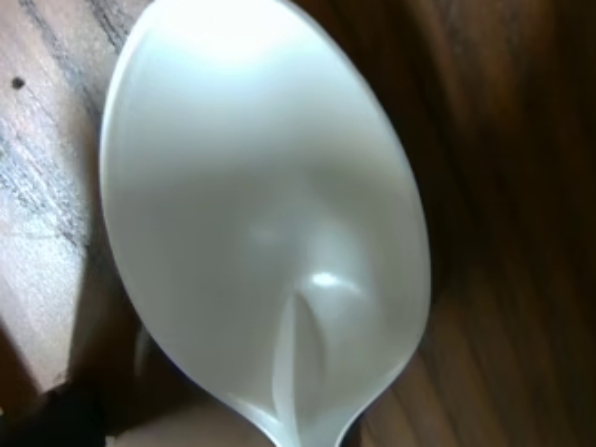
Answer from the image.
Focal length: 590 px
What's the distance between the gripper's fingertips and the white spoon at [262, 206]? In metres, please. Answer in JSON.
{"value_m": 0.042}
